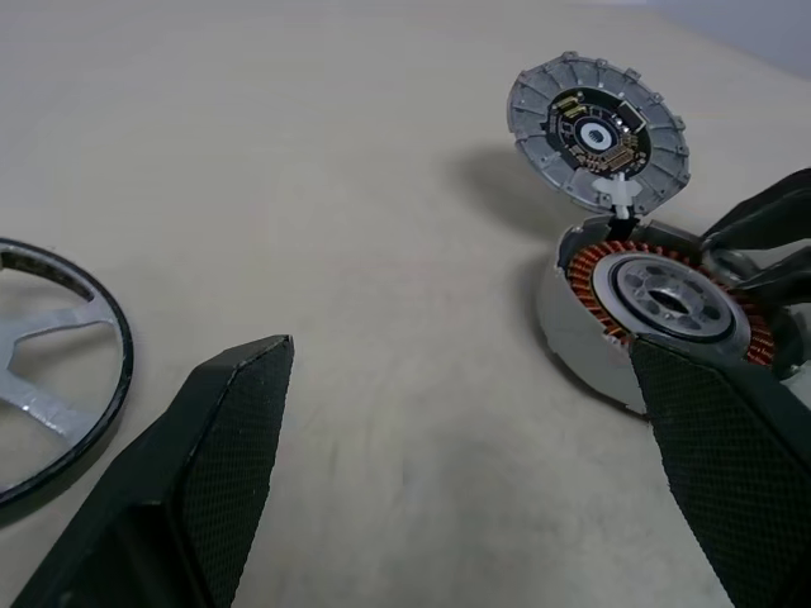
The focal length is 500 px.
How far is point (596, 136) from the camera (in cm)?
23.1
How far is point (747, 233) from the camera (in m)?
0.18
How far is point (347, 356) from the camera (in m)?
0.17
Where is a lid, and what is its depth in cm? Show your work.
Location: (601, 136)
Edge pixels: (541, 65), (660, 204)
Size in pixels = √((660 − 541)² + (204 − 65)²) = 183 px
Real size ≈ 8.7 cm
Depth = focal length × real size / size in pixels = 500 × 8.7 / 183 = 23.8 cm
